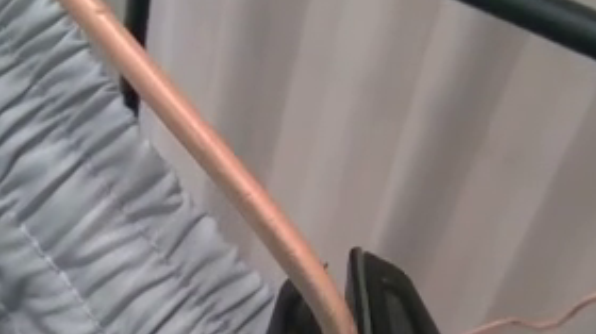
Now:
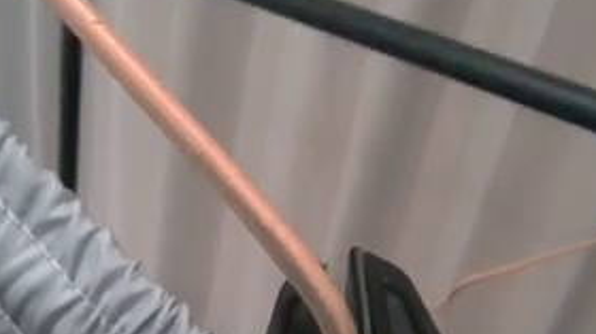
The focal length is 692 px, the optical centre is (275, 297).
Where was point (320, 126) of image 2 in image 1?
[384, 76]
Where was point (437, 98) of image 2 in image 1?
[516, 56]
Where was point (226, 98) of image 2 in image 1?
[283, 40]
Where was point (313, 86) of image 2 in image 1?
[381, 32]
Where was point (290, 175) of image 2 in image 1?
[347, 127]
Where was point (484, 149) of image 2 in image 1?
[564, 114]
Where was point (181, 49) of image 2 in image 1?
out of view
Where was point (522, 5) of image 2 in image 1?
out of view
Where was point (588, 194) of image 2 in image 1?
out of view
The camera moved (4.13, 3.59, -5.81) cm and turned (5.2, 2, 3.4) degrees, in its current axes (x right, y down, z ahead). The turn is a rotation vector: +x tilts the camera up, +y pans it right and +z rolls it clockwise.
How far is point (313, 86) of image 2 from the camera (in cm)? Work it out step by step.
Match in image 1: (381, 32)
Lens distortion: small
Corrected for the turn = (381, 32) rotated by (-5.2, -2, -3.4) degrees = (340, 98)
Disparity in x = 340 − 313 = 27 px
Pixels from centre = 340 − 275 = 65 px
Depth = (focal length × move right − pixels from centre × move ahead) / disparity = (692 × 4.13 − 65 × (-5.81)) / 27 = (2857.96 − (-377.65)) / 27 = 3235.61 / 27 = 119.8 cm
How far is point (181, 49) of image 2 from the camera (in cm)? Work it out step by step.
Match in image 1: out of view, so can't triangulate
Depth ≈ 128.4 cm
